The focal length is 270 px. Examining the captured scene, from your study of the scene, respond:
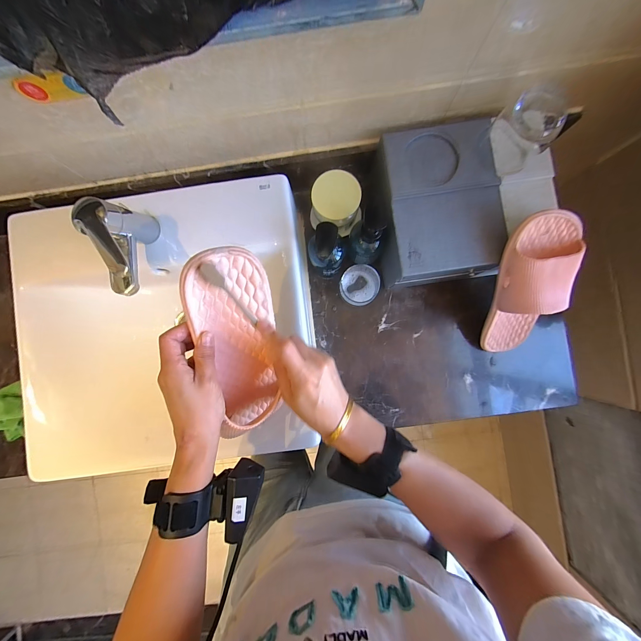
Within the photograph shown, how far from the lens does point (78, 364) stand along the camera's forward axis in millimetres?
468

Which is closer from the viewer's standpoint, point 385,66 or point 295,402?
point 295,402

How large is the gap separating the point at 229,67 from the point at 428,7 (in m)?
0.223

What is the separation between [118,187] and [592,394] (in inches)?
48.28

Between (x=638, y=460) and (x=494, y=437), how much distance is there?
1.805ft

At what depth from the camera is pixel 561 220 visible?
371 mm

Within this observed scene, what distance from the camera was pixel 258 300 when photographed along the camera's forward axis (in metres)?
0.297

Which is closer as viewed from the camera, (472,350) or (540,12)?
(540,12)

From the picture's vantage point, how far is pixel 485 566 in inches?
9.88

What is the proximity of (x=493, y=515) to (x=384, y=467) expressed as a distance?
10.7cm

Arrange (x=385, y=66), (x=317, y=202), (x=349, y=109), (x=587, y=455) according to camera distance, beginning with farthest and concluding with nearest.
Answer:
(x=587, y=455), (x=317, y=202), (x=349, y=109), (x=385, y=66)

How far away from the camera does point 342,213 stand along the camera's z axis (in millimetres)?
475

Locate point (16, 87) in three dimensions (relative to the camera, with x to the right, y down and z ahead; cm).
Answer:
(-33.0, -25.4, 29.8)

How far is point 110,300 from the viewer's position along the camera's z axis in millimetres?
494

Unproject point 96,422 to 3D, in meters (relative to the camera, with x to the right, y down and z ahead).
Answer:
(-0.393, 0.179, 0.480)

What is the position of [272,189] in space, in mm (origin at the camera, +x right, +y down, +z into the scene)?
(-77, -208, 436)

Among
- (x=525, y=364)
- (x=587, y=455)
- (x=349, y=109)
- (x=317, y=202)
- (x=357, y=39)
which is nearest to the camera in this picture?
(x=357, y=39)

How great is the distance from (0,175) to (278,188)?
44.6cm

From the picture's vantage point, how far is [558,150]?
0.709 metres

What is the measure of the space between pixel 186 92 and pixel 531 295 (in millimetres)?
528

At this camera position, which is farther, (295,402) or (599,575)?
(599,575)

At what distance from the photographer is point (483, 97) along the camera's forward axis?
40.8 centimetres

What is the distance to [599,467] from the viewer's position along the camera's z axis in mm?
763
